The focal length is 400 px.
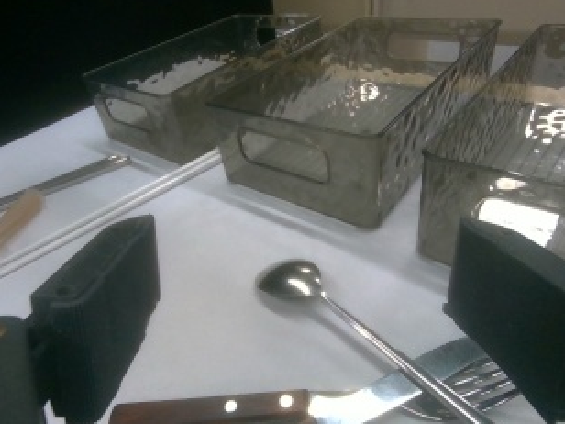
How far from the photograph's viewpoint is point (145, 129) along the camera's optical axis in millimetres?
400

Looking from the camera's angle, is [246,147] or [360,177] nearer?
[360,177]

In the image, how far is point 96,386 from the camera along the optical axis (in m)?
0.071

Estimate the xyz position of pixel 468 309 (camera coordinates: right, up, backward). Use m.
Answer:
(0.039, -0.021, -0.086)

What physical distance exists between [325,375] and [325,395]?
0.016 m

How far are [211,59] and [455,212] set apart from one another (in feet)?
1.477

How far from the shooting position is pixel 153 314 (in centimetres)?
25.3

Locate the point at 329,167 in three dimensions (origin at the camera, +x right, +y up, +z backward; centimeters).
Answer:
(3.2, 3.0, -27.6)

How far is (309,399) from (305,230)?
0.133 metres

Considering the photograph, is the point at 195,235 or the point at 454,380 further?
the point at 195,235

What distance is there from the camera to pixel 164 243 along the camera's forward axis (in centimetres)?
30.9

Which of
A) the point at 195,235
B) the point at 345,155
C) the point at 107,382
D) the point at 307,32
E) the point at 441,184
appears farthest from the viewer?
the point at 307,32

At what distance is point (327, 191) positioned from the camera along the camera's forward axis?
0.950ft

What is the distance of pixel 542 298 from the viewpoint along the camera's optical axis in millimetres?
62

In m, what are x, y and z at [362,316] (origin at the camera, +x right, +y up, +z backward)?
(0.046, -0.061, -0.234)

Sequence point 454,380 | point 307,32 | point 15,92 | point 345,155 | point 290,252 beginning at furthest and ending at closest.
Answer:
point 15,92 → point 307,32 → point 290,252 → point 345,155 → point 454,380

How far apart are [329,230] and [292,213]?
3.5cm

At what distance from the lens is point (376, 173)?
26.0 cm

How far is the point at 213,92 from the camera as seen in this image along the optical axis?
389mm

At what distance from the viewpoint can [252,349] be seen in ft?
0.737

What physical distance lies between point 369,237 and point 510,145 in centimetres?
17.2

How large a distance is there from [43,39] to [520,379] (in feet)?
2.885

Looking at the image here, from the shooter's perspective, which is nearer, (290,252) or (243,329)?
(243,329)
